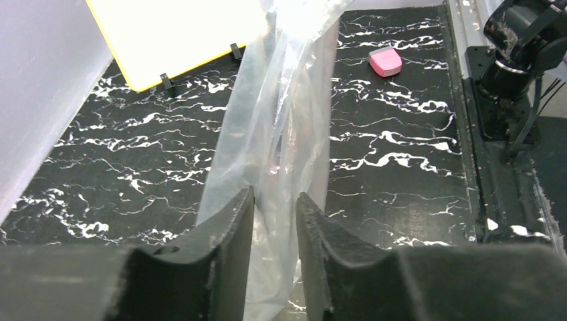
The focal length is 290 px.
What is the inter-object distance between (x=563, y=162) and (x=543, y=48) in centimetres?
15.2

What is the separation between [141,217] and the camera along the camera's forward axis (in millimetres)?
432

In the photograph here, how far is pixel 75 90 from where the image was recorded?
0.60 m

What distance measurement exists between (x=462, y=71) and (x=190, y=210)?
49.5cm

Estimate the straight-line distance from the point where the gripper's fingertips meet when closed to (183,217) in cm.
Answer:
30.9

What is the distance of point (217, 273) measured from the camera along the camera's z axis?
0.07 metres

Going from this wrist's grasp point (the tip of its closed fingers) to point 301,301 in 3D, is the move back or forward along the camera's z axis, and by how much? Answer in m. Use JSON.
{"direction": "forward", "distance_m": 0.187}

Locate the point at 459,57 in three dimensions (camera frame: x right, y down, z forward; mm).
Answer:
(317, -185, 499)

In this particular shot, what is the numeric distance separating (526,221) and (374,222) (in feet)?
0.58

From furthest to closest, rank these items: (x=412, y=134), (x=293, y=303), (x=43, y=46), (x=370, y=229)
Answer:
(x=43, y=46) → (x=412, y=134) → (x=370, y=229) → (x=293, y=303)

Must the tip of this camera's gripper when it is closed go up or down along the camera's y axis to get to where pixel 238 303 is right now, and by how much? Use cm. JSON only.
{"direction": "down", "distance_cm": 2.7}

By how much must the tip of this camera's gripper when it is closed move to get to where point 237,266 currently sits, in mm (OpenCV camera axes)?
(-11, 14, -58)

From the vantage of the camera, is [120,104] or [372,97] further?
[120,104]

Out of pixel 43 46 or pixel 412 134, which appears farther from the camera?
pixel 43 46

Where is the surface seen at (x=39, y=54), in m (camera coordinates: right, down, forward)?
(-0.444, -0.202, 0.530)

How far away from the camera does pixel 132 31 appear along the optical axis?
1.789 feet

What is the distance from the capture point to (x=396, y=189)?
0.39 m

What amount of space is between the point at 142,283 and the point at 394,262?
0.104 ft

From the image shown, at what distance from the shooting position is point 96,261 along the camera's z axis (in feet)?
0.11

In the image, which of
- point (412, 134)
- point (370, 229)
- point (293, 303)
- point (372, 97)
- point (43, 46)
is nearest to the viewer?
point (293, 303)

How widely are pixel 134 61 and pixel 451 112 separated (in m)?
0.56

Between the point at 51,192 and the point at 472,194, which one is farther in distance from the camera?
the point at 51,192

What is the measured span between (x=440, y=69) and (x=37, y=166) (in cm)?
73.9

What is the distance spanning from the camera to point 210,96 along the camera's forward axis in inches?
21.46

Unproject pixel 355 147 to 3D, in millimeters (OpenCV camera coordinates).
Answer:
(116, -24, 437)

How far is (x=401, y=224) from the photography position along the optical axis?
366 mm

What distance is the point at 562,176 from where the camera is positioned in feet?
1.19
